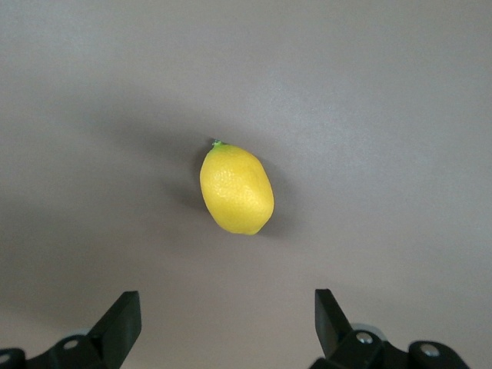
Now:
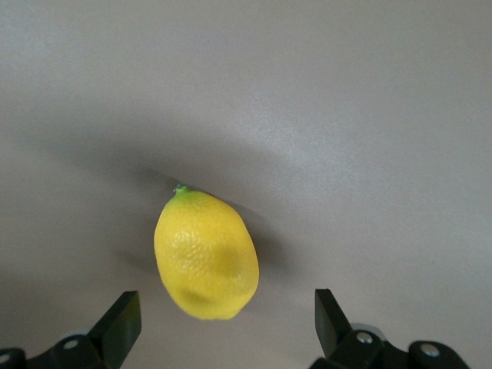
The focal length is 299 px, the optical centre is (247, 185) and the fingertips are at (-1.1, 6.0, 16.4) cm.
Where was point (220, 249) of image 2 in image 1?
[247, 181]
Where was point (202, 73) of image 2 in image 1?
[230, 57]
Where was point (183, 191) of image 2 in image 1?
[219, 144]
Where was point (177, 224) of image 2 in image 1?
[217, 165]
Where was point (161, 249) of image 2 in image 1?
[205, 181]
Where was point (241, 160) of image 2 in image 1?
[260, 122]
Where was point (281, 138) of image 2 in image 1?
[290, 106]
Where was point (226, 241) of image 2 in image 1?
[251, 176]
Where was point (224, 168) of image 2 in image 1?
[247, 128]
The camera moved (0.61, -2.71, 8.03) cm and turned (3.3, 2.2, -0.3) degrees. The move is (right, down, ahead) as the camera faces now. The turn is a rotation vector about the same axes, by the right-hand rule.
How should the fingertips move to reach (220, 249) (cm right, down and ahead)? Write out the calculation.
Match in image 1: (247, 181)
Lens distortion: small
Corrected for the turn = (247, 181) rotated by (-3.3, -2.2, 0.3) degrees = (235, 198)
Parallax in y = 198 - 249 = -51 px
Pixels from centre = 198 - 185 = 13 px
Depth = (focal length * move down - pixels from centre * move ahead) / parallax = (299 * (-2.71) - 13 * 8.03) / (-51) = (-810.29 - 104.39) / (-51) = -914.68 / (-51) = 17.9 cm
Right of the camera = (x - centre x) * depth / focal length = (220 - 247) * 17.9 / 299 = -1.6 cm
Down from the camera = (y - centre y) * depth / focal length = (249 - 185) * 17.9 / 299 = 3.8 cm
Offset = (right, down, depth) - fingertips = (-1.6, 3.8, 17.9) - (-1.1, 6.0, 16.4) = (-0.5, -2.2, 1.5) cm
Between the fingers? no
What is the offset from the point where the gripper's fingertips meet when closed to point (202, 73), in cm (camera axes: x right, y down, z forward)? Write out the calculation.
Match in image 1: (230, 57)
Lens distortion: small
Corrected for the turn = (230, 57) rotated by (-3.3, -2.2, 0.3) degrees = (220, 76)
Parallax in x = 220 - 202 = 18 px
Pixels from centre = 220 - 247 = -27 px
Depth = (focal length * move right - pixels from centre * move ahead) / parallax = (299 * 0.61 - (-27) * 8.03) / 18 = (182.39 - (-216.81)) / 18 = 399.2 / 18 = 22.2 cm
Right of the camera = (x - centre x) * depth / focal length = (202 - 247) * 22.2 / 299 = -3.3 cm
Down from the camera = (y - centre y) * depth / focal length = (73 - 185) * 22.2 / 299 = -8.3 cm
Offset = (right, down, depth) - fingertips = (-3.3, -8.3, 22.2) - (-1.1, 6.0, 16.4) = (-2.2, -14.3, 5.8) cm
Between the fingers? no
